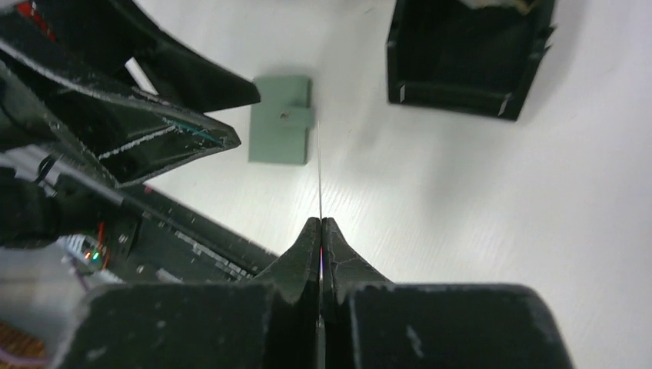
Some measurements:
Give me the range from the camera to the card at (319,173).
Roughly 15.4 inches.

In this picture, how far from the camera is pixel (234,316)?
Roughly 1.2 inches.

is pixel (600,140) behind pixel (102,243) depth-wise
No.

What is the distance between the camera and pixel (326,95)?
Roughly 15.4 inches.

Is pixel (510,147) nearer the camera than pixel (522,78) is?
No.

